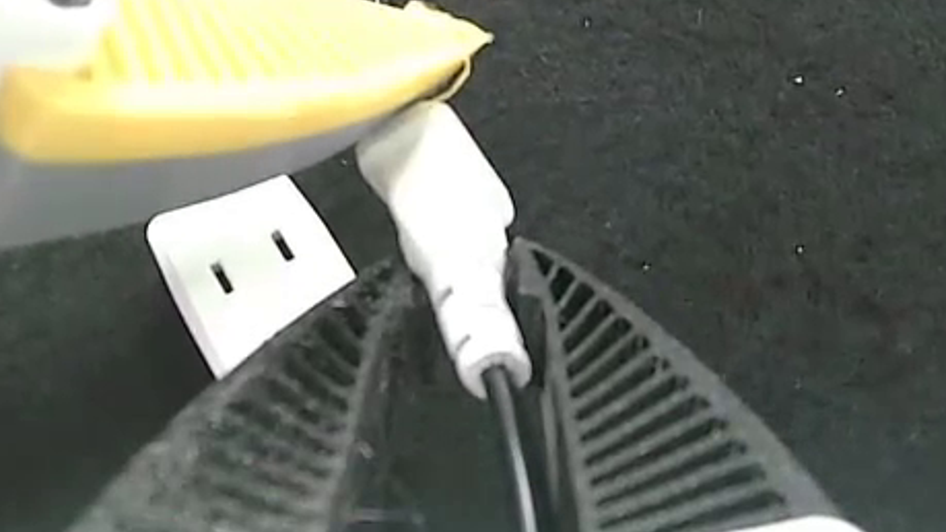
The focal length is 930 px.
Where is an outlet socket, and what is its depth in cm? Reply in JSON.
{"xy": [246, 271], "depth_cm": 17.4}
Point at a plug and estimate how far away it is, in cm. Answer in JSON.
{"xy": [444, 229], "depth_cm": 12.1}
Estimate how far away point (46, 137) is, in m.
0.082
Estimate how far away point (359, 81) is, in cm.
11.1
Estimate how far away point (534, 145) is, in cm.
21.3
